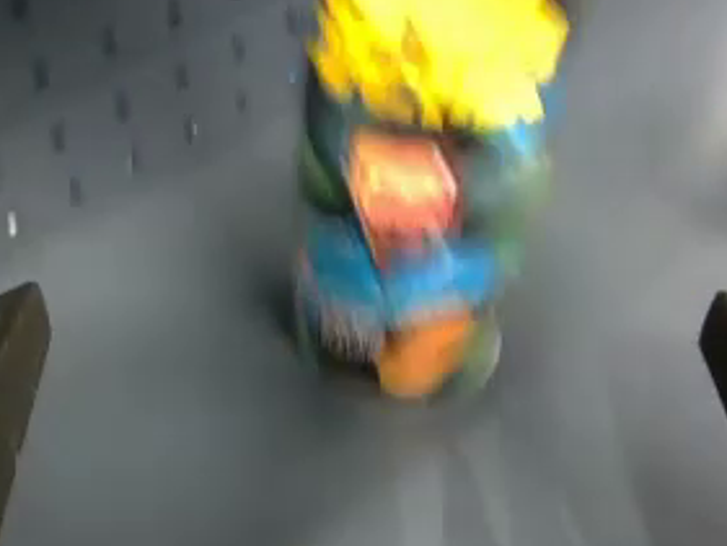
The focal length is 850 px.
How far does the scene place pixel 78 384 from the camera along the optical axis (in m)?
0.264

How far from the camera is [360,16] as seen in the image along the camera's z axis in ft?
0.492

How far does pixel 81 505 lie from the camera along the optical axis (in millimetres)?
235

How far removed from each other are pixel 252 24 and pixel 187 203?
70 millimetres

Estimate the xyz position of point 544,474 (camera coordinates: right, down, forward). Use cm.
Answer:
(5.3, 5.9, 24.2)

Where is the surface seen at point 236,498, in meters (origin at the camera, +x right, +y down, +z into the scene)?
(-0.037, 0.066, 0.237)

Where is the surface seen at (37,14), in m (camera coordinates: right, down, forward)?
(-0.103, -0.081, 0.269)

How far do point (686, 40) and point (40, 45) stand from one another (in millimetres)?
274

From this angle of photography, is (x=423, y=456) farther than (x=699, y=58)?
No

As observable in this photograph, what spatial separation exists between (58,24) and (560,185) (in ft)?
0.611

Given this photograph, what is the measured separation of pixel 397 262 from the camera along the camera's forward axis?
192mm

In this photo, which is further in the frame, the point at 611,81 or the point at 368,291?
the point at 611,81

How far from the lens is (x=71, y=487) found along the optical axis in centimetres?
23.9

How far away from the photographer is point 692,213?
12.41 inches

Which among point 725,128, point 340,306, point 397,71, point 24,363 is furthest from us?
point 725,128

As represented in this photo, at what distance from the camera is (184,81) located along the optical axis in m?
0.314

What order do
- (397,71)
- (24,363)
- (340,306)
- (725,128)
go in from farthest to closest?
(725,128)
(340,306)
(397,71)
(24,363)

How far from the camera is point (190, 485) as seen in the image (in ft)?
0.787

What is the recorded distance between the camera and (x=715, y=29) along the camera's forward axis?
39.4cm

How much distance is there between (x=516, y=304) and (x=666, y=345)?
0.049 meters

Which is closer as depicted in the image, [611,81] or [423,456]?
[423,456]

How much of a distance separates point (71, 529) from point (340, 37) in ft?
0.519

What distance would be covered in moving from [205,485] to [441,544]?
0.070m
